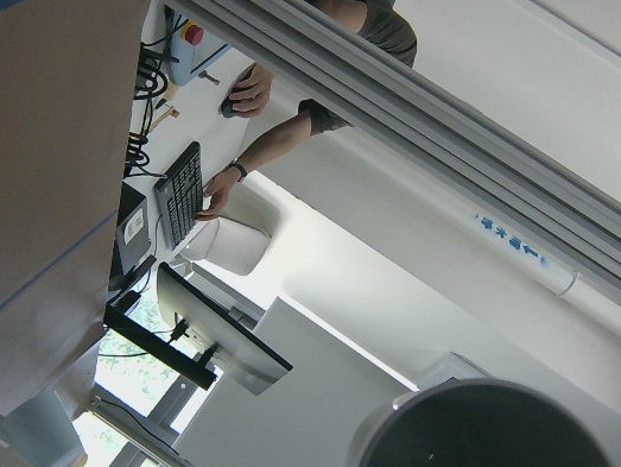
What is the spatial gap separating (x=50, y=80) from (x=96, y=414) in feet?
3.53

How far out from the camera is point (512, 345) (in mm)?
2386

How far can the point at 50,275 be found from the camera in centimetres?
71.3

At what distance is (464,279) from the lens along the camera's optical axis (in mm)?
2459

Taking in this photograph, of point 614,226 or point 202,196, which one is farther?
point 202,196

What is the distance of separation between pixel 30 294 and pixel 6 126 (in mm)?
305

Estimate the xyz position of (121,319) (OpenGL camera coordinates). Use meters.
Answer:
(-0.416, -0.188, -1.226)

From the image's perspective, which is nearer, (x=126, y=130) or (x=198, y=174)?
(x=126, y=130)

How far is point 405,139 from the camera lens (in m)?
0.47

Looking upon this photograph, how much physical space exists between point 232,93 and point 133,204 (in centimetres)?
40.6

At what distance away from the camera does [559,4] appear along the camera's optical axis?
2090 millimetres

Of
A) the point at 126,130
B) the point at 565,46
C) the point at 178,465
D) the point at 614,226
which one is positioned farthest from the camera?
the point at 565,46

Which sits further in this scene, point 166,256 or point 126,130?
point 166,256

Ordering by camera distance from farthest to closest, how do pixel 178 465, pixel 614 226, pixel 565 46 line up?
pixel 565 46, pixel 178 465, pixel 614 226

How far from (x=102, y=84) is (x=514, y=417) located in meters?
0.49

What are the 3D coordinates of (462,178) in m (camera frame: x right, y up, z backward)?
(0.128, 0.046, -0.463)

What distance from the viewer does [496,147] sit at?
42.5 centimetres

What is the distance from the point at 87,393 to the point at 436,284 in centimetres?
155.1

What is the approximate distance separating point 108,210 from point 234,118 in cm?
67.8

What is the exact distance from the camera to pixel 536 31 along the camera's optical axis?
2.19 m

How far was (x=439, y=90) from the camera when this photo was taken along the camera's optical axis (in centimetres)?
43.9

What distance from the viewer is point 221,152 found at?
1.45 m

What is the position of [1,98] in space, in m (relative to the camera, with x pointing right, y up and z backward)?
(-0.242, 0.106, -0.431)
